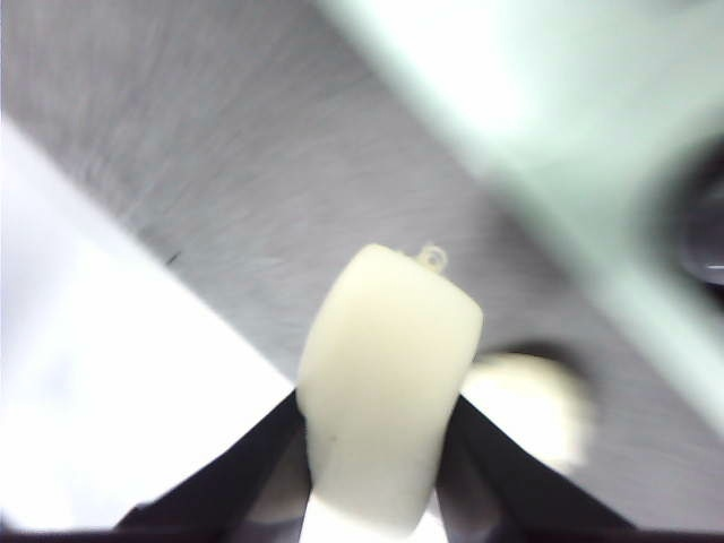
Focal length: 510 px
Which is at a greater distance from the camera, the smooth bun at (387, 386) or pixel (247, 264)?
Pixel (247, 264).
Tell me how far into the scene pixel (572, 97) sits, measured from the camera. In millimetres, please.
184 millimetres.
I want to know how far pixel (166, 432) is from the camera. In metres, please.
0.286 metres.
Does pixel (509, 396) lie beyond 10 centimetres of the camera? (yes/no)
Yes.
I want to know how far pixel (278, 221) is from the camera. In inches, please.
9.3 inches.
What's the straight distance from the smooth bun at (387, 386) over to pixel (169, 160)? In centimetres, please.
18.5 centimetres.
